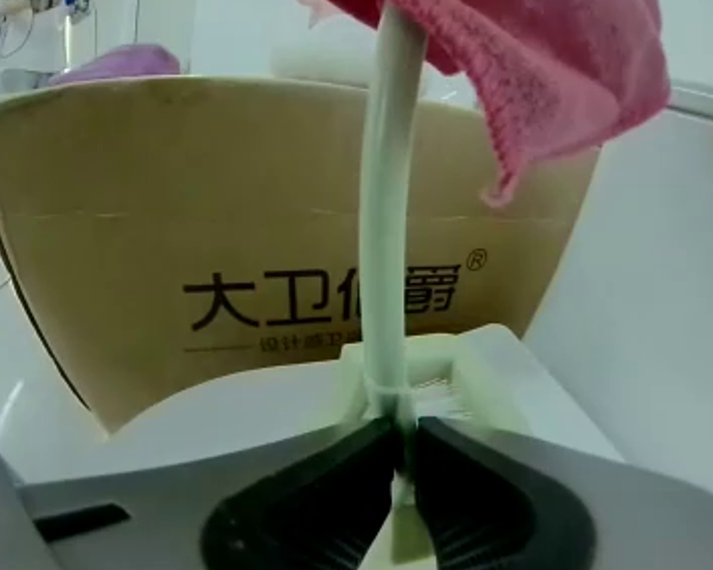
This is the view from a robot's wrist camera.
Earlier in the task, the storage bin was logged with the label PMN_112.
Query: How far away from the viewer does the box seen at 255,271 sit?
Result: about 345 mm
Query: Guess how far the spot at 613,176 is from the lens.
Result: about 210 mm
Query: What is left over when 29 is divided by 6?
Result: The remainder is 5, since 6 times 4 is 24.
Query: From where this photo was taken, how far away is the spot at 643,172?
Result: about 179 mm
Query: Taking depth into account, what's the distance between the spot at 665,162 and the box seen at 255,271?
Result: about 413 mm
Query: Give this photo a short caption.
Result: Gripper holding a pale handle
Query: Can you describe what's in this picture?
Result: A black-tipped gripper is closed around a pale green handle in front of a brown cardboard box with Chinese lettering, with a pink cloth hanging at the top.
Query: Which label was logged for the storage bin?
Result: PMN_112
